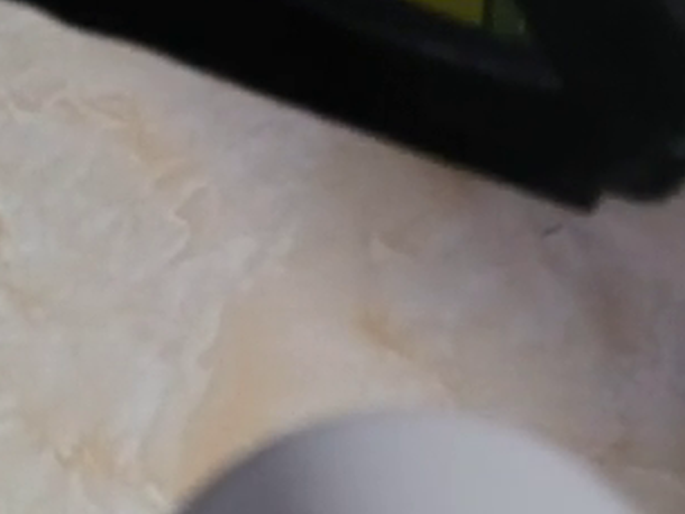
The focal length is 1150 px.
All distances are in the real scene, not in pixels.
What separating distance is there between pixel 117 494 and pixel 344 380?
5.8 cm

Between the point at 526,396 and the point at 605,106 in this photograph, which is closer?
the point at 605,106

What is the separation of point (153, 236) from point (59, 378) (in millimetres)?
45

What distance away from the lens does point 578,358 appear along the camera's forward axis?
0.815ft

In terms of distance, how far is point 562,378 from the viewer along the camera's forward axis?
0.810 feet

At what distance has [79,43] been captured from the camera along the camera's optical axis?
349mm

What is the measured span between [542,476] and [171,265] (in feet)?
0.789

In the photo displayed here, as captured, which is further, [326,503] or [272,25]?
[272,25]

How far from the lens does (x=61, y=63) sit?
1.134ft

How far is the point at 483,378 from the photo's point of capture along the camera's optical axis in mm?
251

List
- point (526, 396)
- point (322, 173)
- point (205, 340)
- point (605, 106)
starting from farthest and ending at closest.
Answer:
point (322, 173)
point (205, 340)
point (526, 396)
point (605, 106)

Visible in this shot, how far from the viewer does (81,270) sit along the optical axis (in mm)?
297

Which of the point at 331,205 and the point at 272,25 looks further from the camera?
the point at 331,205

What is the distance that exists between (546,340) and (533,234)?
29 millimetres

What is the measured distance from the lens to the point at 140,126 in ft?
1.056

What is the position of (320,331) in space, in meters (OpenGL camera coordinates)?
(-0.005, -0.017, -0.269)

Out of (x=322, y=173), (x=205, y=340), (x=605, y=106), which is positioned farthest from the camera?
(x=322, y=173)

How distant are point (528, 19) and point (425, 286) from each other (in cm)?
17.6

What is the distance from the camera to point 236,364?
26.9 cm

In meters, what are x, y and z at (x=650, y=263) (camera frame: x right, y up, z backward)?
(0.070, -0.002, -0.257)

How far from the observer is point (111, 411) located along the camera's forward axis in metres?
0.270

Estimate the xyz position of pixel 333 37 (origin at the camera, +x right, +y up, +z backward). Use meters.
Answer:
(-0.001, 0.021, -0.108)

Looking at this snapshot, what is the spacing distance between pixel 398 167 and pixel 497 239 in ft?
0.116
